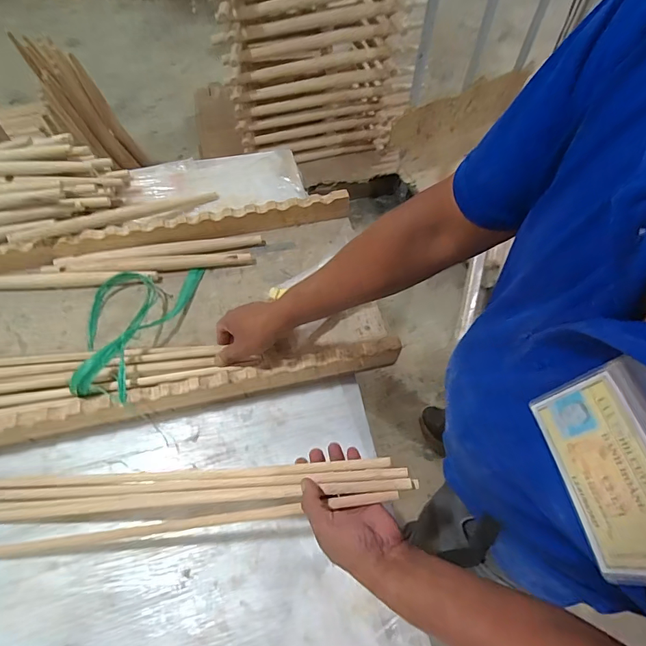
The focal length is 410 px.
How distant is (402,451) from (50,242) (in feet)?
3.779

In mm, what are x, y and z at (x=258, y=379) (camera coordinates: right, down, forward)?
(-98, 86, 621)

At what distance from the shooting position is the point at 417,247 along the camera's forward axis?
1.434 ft

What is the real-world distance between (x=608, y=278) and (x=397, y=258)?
0.258 meters

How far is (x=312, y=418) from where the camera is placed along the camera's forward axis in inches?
25.71

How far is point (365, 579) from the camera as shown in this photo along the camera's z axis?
0.423 meters

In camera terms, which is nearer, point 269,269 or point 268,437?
point 268,437

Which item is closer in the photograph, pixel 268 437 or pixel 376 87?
pixel 268 437

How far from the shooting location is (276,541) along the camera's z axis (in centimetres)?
56.4

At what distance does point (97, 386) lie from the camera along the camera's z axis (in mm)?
620

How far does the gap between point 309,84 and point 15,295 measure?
1402 mm

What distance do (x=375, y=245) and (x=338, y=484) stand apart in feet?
0.963

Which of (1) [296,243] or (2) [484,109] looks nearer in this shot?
(1) [296,243]

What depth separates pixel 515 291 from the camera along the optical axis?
316mm

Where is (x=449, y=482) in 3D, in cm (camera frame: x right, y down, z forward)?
(16.5, 20.7, 53.4)

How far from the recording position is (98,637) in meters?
0.506

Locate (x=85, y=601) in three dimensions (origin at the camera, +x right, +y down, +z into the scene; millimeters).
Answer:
(-303, 356, 523)

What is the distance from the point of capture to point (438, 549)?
0.603 meters

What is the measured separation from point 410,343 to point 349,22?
1228mm

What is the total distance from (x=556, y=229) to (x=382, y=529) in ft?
1.172

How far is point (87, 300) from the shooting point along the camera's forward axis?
73.5 centimetres

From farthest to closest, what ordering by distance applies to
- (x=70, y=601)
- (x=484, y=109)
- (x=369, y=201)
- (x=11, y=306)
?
(x=369, y=201)
(x=484, y=109)
(x=11, y=306)
(x=70, y=601)

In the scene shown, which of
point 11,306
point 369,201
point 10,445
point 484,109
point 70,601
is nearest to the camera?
point 70,601
